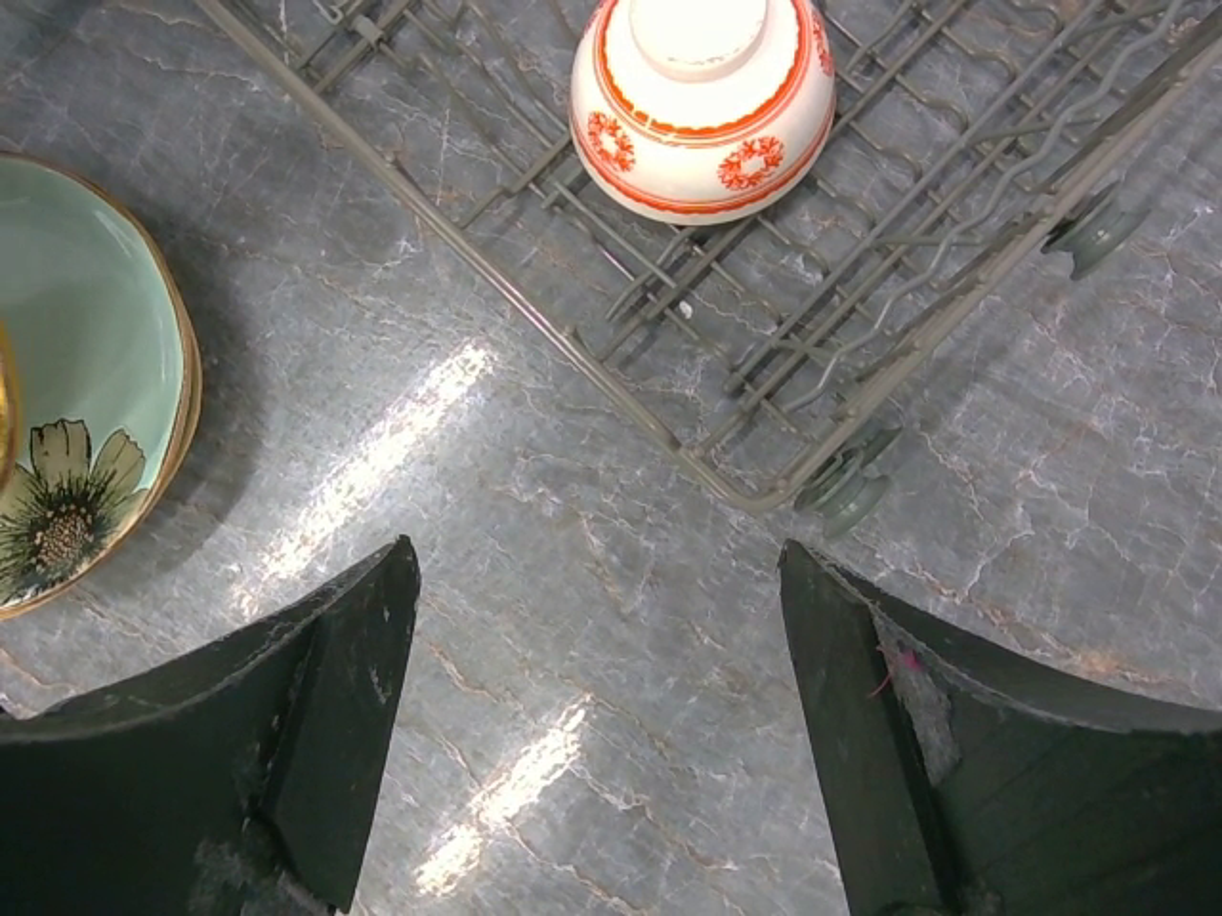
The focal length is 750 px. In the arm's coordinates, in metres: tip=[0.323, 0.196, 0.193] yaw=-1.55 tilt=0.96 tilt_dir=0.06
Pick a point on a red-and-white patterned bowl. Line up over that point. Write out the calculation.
Red-and-white patterned bowl: pixel (701, 105)
Spot straight below the gripper: (623, 544)
Gap right in the picture ~ 0.032 m
Gap up in the picture ~ 0.161 m
Picture right, in the arm's axes = (cos(yaw), sin(yaw)) = (cos(-1.55), sin(-1.55)) = (0.021, -1.000)
Picture up, in the arm's axes = (-sin(yaw), cos(yaw)) = (1.000, 0.021)
Move = gap right * picture right + gap up * picture up = 0.032 * (0.021, -1.000) + 0.161 * (1.000, 0.021) = (0.162, -0.029) m
Target = tip + move = (0.323, 0.196) + (0.162, -0.029) = (0.485, 0.167) m
Distance to move = sqrt(0.162**2 + (-0.029)**2) = 0.165 m
Lined up before moving (within 0.02 m)? 0.165 >= 0.02, so no
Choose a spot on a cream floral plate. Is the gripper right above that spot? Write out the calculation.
Cream floral plate: pixel (104, 353)
Spot straight below the gripper: (623, 544)
Gap right in the picture ~ -0.225 m
Gap up in the picture ~ 0.085 m
Picture right, in the arm's axes = (cos(yaw), sin(yaw)) = (cos(-1.55), sin(-1.55)) = (0.021, -1.000)
Picture up, in the arm's axes = (-sin(yaw), cos(yaw)) = (1.000, 0.021)
Move = gap right * picture right + gap up * picture up = -0.225 * (0.021, -1.000) + 0.085 * (1.000, 0.021) = (0.080, 0.227) m
Target = tip + move = (0.323, 0.196) + (0.080, 0.227) = (0.403, 0.423) m
Distance to move = sqrt(0.080**2 + 0.227**2) = 0.241 m
Lined up (within 0.02 m)? 0.241 >= 0.02, so no
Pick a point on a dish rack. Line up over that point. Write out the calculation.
Dish rack: pixel (757, 342)
Spot straight below the gripper: (623, 544)
Gap right in the picture ~ 0.060 m
Gap up in the picture ~ 0.088 m
Picture right, in the arm's axes = (cos(yaw), sin(yaw)) = (cos(-1.55), sin(-1.55)) = (0.021, -1.000)
Picture up, in the arm's axes = (-sin(yaw), cos(yaw)) = (1.000, 0.021)
Move = gap right * picture right + gap up * picture up = 0.060 * (0.021, -1.000) + 0.088 * (1.000, 0.021) = (0.089, -0.058) m
Target = tip + move = (0.323, 0.196) + (0.089, -0.058) = (0.412, 0.138) m
Distance to move = sqrt(0.089**2 + (-0.058)**2) = 0.106 m
Lined up before moving (within 0.02 m)? 0.106 >= 0.02, so no
